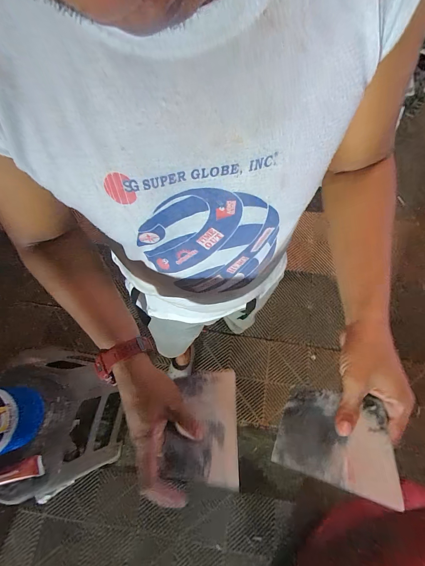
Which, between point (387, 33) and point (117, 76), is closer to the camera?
point (117, 76)

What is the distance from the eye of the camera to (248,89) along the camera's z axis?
0.191m

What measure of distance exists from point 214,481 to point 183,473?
41mm

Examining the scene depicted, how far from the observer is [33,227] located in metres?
0.346

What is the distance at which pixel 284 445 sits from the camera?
1.184 feet

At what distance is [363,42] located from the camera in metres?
0.199

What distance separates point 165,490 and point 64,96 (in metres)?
0.387

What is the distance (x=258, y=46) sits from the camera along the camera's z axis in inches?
6.93

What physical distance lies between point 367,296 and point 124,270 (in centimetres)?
39.4

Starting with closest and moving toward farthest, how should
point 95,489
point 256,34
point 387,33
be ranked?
point 256,34
point 387,33
point 95,489

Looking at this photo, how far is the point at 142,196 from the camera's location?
0.248 m

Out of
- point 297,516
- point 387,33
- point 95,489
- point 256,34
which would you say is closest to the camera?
point 256,34

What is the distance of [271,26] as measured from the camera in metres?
0.171

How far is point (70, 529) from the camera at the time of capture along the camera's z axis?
3.619 feet

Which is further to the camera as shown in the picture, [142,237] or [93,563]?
[93,563]

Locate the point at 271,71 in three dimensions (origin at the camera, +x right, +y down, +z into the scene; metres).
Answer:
(0.040, -0.146, 0.188)

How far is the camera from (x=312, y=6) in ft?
0.567

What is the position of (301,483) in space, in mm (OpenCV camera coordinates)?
(366, 826, 1128)

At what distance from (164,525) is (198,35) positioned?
1.536 meters

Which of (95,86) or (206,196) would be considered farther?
(206,196)

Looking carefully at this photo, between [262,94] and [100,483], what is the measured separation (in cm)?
152.7

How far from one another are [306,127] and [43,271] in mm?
352

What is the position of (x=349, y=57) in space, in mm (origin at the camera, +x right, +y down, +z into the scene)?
(101, -167, 202)
